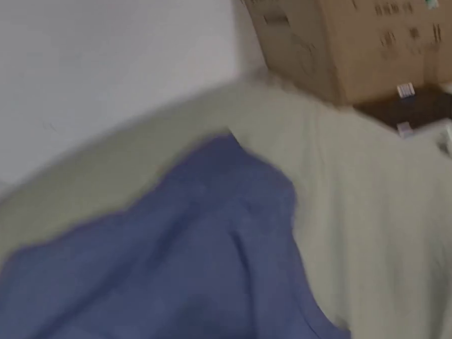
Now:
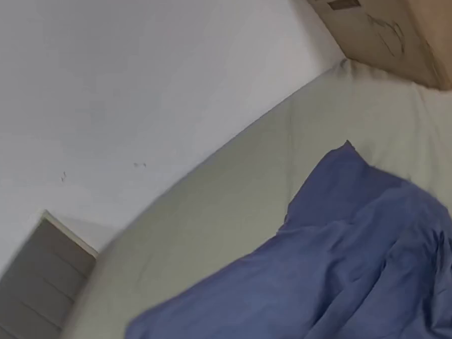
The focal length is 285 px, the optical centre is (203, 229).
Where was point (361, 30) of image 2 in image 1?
[285, 46]
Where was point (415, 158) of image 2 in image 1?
[289, 154]
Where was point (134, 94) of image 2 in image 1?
[60, 52]
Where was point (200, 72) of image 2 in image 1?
[128, 47]
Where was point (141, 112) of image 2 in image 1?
[61, 71]
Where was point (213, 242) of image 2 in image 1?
[92, 201]
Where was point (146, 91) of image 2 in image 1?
[72, 53]
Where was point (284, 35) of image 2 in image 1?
[216, 34]
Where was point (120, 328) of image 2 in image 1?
out of view
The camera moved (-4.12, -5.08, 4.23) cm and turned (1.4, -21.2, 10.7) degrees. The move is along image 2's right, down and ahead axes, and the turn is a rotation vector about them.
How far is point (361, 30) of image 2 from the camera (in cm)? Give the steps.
Match in image 1: (285, 46)
Lens distortion: too large to triangulate
Depth ≈ 55.8 cm
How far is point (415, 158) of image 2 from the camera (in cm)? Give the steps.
Match in image 1: (289, 154)
Lens distortion: too large to triangulate
Depth ≈ 35.1 cm
